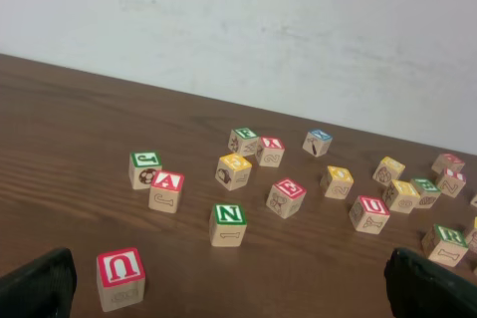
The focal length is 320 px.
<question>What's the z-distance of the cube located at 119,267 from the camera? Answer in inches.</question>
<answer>9.4 in.</answer>
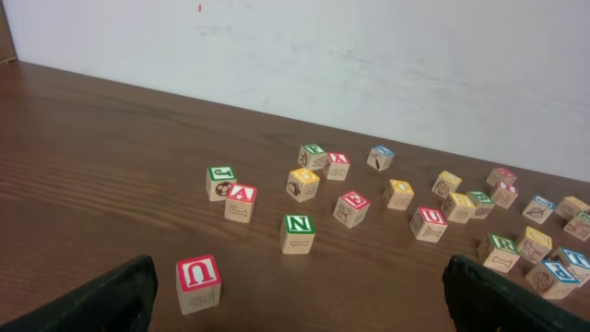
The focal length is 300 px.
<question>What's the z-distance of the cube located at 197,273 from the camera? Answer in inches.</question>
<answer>9.4 in.</answer>
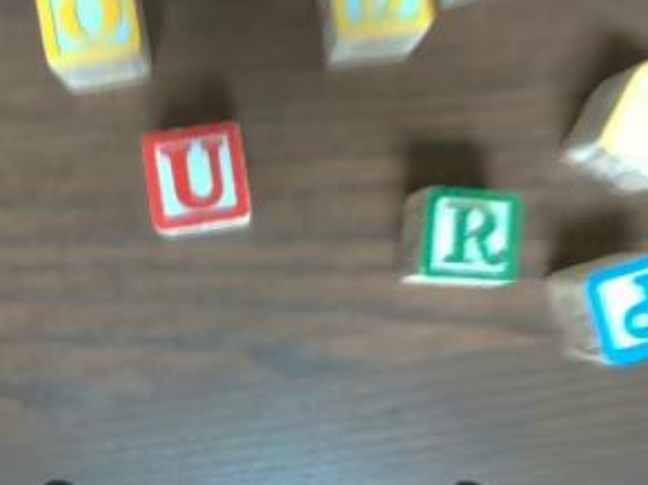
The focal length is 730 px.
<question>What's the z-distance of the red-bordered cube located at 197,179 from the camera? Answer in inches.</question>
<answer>8.6 in.</answer>
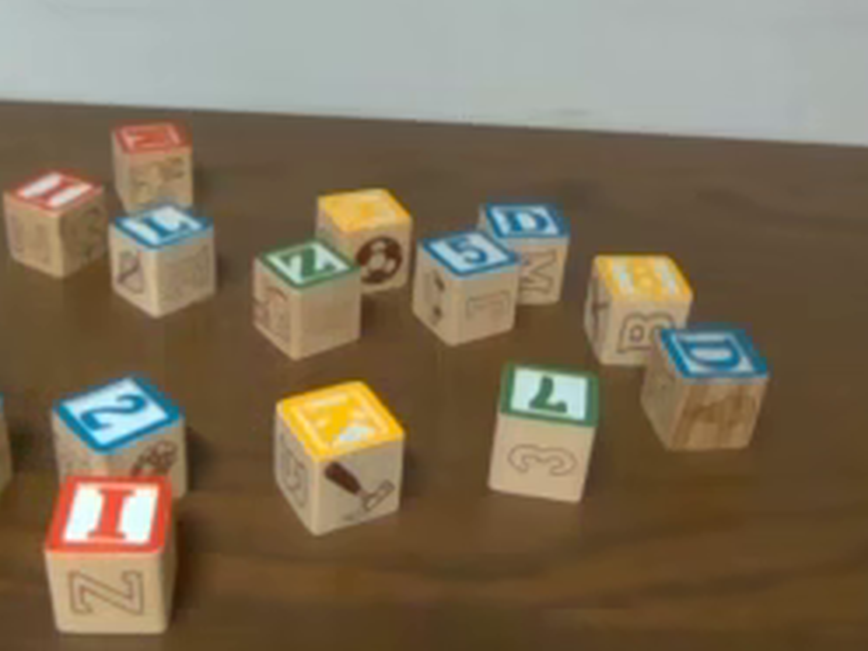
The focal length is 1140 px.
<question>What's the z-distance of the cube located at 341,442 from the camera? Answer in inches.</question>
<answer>13.0 in.</answer>
